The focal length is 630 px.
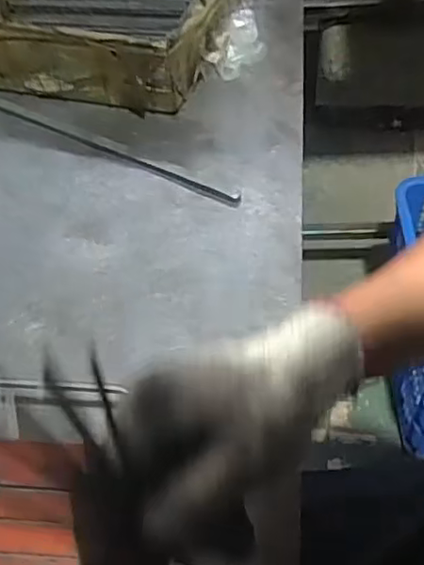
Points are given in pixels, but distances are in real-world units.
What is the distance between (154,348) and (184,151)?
19.3cm

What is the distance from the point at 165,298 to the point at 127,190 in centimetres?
11.6

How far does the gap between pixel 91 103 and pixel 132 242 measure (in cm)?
17.2

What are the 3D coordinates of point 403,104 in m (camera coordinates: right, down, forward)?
(0.446, -0.410, 1.489)

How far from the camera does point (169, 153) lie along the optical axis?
55.7 centimetres

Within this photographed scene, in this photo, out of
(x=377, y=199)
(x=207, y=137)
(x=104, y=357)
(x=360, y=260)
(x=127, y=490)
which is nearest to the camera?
(x=127, y=490)

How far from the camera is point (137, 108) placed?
0.59 m

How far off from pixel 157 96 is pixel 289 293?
0.741ft

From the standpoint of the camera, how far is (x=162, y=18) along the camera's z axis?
644 millimetres

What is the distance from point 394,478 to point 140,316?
0.764 feet

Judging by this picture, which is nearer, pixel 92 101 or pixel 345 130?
pixel 92 101

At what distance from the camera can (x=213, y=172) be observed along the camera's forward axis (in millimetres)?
541

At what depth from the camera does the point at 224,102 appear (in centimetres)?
59.3

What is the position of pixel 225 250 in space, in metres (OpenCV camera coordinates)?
(0.011, -0.026, 0.504)

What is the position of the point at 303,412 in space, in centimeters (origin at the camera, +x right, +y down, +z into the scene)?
(3.8, 5.4, 25.6)

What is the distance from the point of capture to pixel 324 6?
5.416 feet

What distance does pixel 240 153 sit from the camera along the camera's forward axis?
55.9 cm

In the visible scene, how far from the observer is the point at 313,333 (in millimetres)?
277

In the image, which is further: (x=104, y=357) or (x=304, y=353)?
(x=104, y=357)

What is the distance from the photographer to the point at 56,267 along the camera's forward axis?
50.1 cm

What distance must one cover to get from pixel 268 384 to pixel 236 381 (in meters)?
0.01

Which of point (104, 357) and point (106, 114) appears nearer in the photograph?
point (104, 357)

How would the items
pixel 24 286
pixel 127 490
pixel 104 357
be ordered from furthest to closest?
pixel 24 286, pixel 104 357, pixel 127 490
